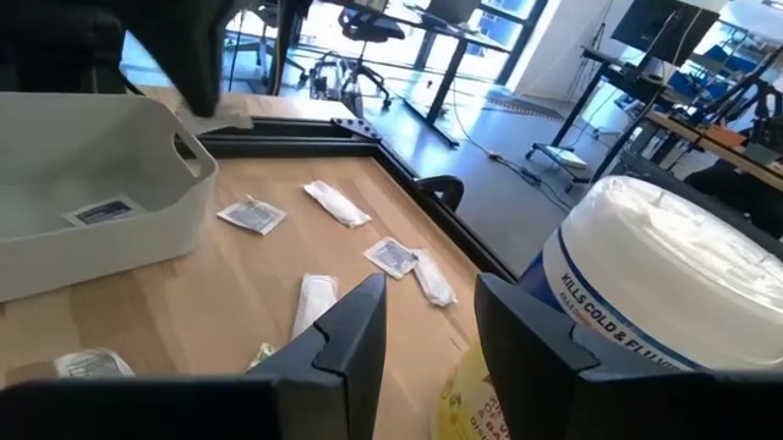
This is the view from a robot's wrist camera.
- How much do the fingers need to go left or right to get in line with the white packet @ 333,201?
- left 0.090 m
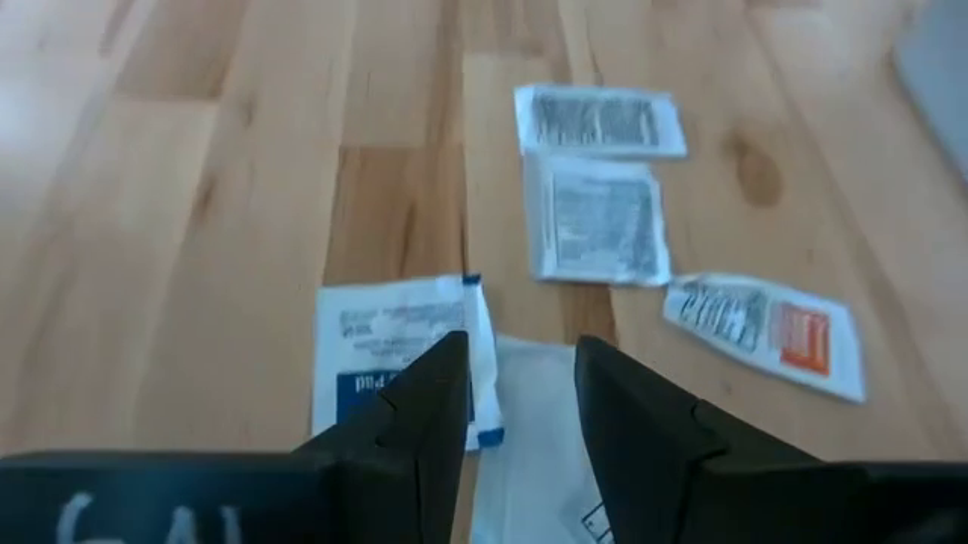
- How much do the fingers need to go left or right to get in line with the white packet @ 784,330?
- right 0.083 m
